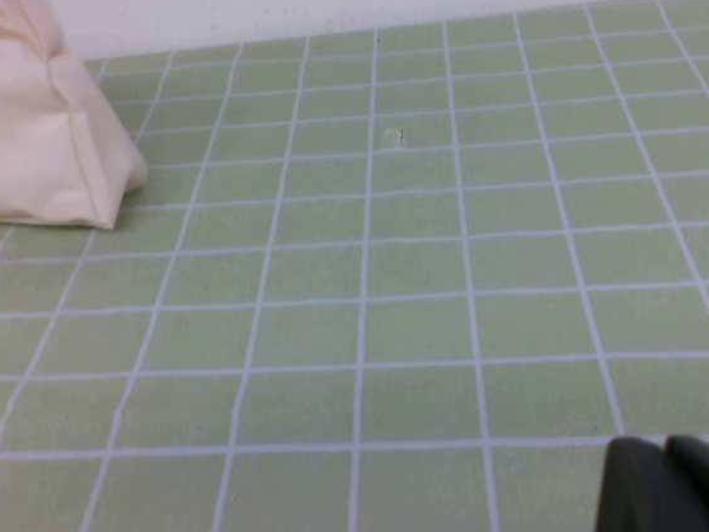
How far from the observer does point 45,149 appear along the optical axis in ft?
1.22

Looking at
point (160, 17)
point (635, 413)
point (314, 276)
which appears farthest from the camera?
point (160, 17)

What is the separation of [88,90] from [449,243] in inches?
7.35

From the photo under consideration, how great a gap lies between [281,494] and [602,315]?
0.510 ft

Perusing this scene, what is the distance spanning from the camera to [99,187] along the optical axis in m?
0.38

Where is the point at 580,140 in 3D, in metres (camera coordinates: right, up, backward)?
(0.125, 0.069, -0.431)

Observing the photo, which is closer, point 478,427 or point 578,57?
point 478,427

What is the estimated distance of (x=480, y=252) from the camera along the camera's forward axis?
0.37 metres

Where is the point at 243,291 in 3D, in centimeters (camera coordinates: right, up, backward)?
(-5.3, -1.2, -36.7)

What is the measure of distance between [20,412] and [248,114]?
239 millimetres

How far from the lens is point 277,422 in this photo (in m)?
0.31

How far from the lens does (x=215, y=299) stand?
14.36 inches

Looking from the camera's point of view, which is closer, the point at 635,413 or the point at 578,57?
the point at 635,413

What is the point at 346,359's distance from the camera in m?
0.33

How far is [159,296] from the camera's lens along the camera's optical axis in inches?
14.56

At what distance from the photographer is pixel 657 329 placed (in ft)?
1.06

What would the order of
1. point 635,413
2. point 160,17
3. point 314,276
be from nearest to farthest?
1. point 635,413
2. point 314,276
3. point 160,17

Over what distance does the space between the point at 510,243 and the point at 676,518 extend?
28.9cm

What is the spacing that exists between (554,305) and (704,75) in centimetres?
21.8

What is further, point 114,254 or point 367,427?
point 114,254

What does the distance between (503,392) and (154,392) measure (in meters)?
0.14

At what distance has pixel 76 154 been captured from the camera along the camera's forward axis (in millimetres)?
374

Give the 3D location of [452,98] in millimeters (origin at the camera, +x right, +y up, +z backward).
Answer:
(61, 103, -478)
